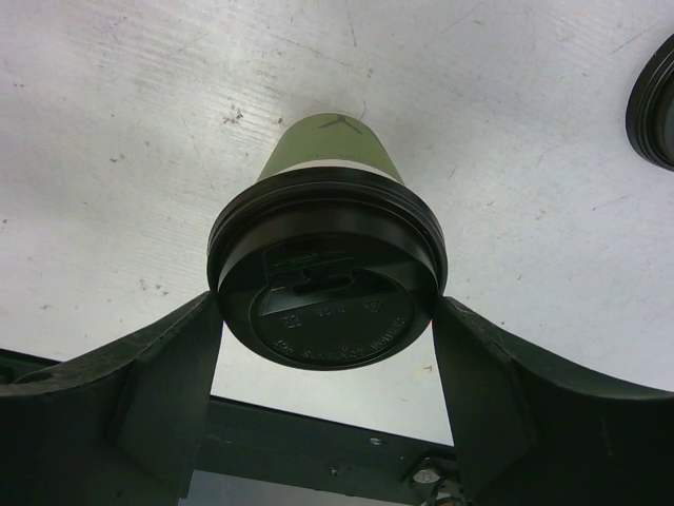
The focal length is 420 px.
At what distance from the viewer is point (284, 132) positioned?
0.760ft

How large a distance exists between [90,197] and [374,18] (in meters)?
0.206

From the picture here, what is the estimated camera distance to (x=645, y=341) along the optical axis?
0.348 metres

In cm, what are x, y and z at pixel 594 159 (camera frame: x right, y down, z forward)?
(16.1, -5.7, 25.4)

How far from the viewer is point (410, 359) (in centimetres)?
36.2

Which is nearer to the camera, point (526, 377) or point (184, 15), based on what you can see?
point (526, 377)

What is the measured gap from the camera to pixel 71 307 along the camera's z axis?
12.78 inches

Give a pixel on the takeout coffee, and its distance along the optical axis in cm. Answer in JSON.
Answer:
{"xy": [329, 237], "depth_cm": 12.2}

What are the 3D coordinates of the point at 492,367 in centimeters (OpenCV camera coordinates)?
(3.5, 2.6, 9.2)

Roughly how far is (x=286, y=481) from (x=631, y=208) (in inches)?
17.52

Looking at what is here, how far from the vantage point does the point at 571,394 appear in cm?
6.2

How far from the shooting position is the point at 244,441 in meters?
0.434

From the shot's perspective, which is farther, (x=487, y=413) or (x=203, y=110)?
(x=203, y=110)

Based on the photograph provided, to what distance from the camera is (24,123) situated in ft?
0.785

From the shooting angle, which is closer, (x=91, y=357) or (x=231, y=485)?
(x=91, y=357)

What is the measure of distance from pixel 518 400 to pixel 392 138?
0.630 ft

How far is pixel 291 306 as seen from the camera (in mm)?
142

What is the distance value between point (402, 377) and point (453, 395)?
0.268m

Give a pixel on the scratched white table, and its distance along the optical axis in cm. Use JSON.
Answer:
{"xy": [126, 127], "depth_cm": 24.1}
